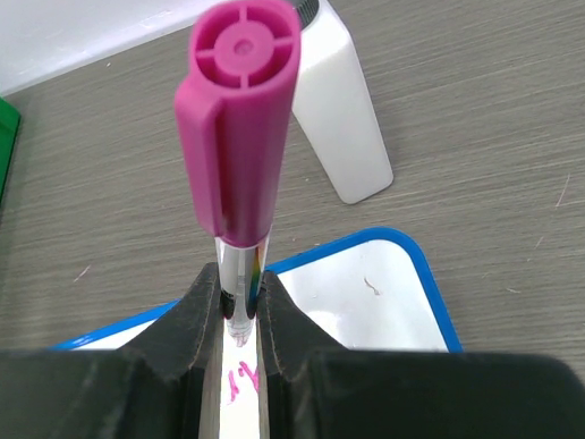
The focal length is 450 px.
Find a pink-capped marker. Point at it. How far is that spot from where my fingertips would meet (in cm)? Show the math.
Where the fingertips would meet: at (240, 279), depth ≈ 14.9 cm
Pink-capped marker: at (232, 100), depth ≈ 4.9 cm
Forward = object depth - fingertip depth = 4.9 - 14.9 = -10.0 cm
Right of the fingertips ≈ 0.1 cm
Down from the fingertips ≈ -3.2 cm
Straight-line distance = √(forward² + right² + down²) = √((-10.0)² + 0.1² + (-3.2)²) = 10.5 cm
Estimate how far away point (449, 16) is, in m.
0.41
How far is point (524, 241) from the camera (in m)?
0.30
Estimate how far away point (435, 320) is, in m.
0.20
